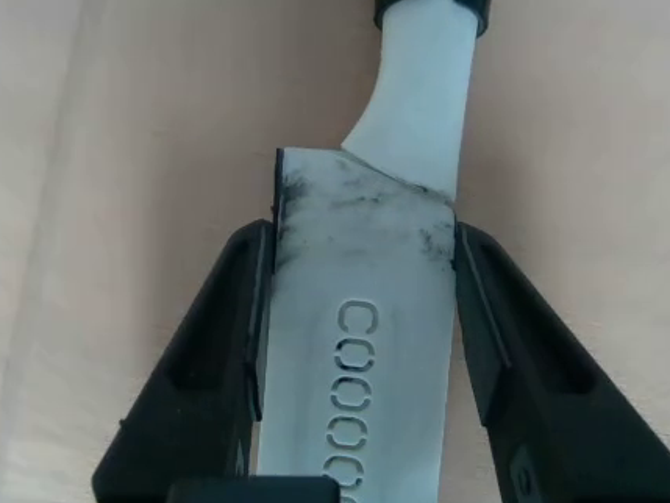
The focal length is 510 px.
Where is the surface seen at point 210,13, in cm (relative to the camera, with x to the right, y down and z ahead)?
(-4.0, -7.6, 16.1)

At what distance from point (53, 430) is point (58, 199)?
2.63 inches

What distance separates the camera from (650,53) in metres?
0.166

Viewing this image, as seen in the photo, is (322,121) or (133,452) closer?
(133,452)

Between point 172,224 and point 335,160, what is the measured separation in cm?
5.9

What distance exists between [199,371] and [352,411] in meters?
0.041

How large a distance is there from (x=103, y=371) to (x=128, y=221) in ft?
0.144

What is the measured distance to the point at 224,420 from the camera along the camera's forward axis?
0.246 ft

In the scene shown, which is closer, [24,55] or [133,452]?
[133,452]

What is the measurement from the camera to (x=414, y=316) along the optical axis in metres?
0.118

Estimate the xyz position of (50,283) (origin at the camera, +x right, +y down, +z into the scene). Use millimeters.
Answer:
(-83, 9, 146)

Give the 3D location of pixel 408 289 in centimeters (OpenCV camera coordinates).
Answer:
(1.7, 0.9, 11.9)

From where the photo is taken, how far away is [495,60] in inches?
6.41

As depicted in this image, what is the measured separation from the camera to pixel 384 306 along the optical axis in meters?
0.118

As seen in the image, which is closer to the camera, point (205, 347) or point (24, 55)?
point (205, 347)

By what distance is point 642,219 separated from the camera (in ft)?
0.524

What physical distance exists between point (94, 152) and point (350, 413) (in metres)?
0.108

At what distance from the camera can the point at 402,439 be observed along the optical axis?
4.55 inches

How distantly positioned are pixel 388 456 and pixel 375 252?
46 millimetres

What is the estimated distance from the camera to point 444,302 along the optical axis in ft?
0.393

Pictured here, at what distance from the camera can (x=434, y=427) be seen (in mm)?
118
